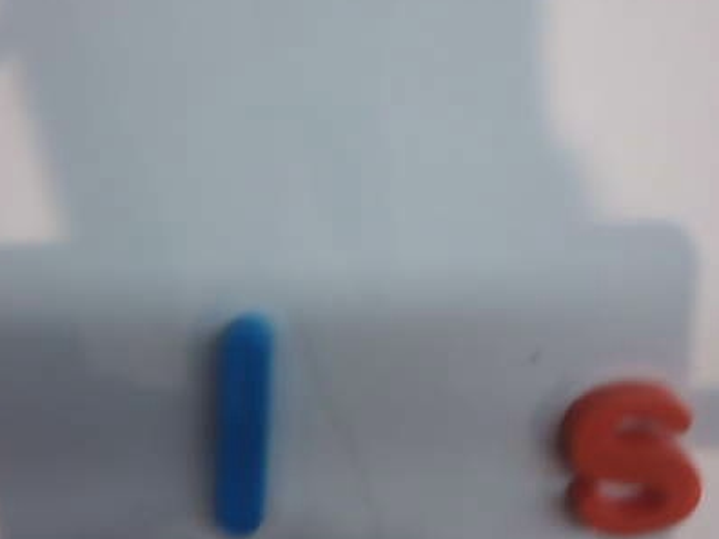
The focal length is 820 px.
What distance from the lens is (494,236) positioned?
0.12 meters

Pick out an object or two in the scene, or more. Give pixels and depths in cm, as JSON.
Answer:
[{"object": "light-blue bar", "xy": [240, 418], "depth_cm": 12.0}]

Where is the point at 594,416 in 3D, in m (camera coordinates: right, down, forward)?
(0.036, 0.022, 0.124)

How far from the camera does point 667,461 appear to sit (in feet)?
0.41

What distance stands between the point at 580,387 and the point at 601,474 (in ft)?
0.04

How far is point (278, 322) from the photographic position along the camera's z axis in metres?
0.12

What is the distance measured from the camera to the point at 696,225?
12.0 cm

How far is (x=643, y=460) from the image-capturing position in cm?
12.4

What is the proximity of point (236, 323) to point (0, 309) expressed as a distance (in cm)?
3.3

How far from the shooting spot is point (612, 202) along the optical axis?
0.389 ft

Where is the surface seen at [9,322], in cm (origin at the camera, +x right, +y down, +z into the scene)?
(-4.9, 0.7, 11.9)

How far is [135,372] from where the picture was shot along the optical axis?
122mm

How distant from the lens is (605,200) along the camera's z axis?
11.9 centimetres

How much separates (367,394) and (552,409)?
29mm

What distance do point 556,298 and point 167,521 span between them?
68 mm
